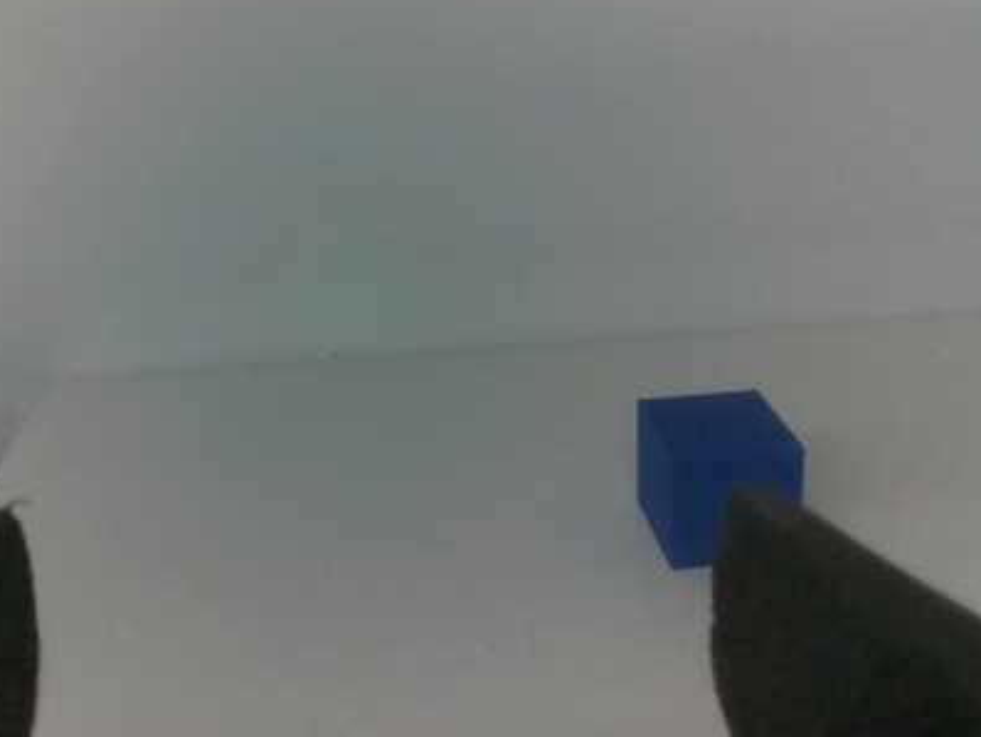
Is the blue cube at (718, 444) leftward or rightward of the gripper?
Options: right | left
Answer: right
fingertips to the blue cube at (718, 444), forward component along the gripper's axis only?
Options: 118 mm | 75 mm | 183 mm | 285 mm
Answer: 285 mm
